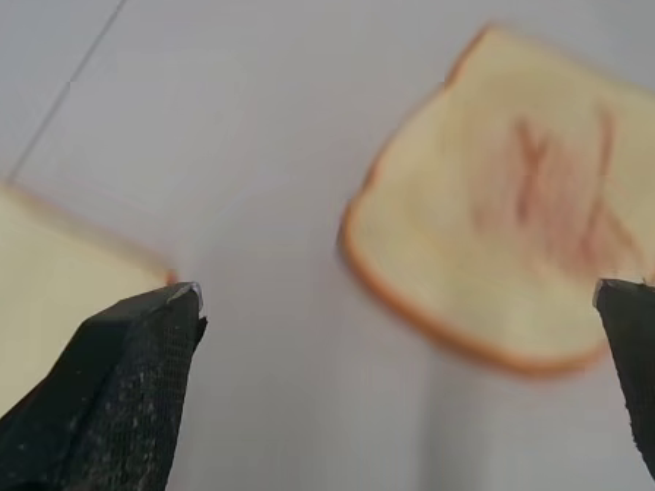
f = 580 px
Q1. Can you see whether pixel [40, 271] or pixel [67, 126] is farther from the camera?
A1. Pixel [67, 126].

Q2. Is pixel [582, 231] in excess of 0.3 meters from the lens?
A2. Nope.

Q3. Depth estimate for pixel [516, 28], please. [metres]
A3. 0.261 meters.

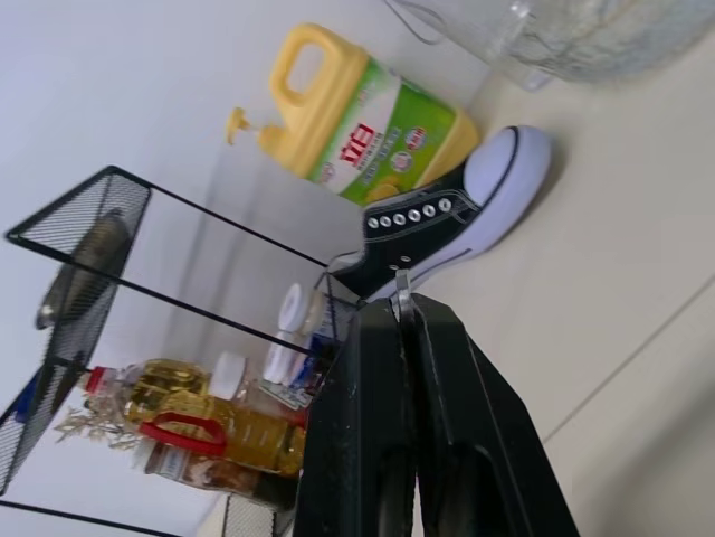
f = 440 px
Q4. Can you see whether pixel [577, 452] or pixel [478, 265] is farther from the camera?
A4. Pixel [478, 265].

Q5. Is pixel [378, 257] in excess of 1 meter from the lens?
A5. Nope.

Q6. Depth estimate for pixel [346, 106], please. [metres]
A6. 0.430 meters.

